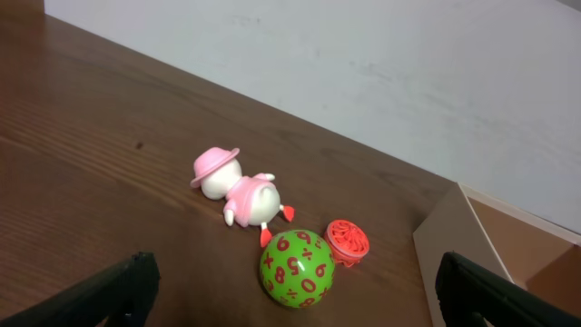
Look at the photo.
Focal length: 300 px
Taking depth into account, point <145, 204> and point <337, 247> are 8.1 inches apart.
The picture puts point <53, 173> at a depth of 11.4 inches.
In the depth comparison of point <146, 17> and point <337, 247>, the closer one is point <337, 247>.
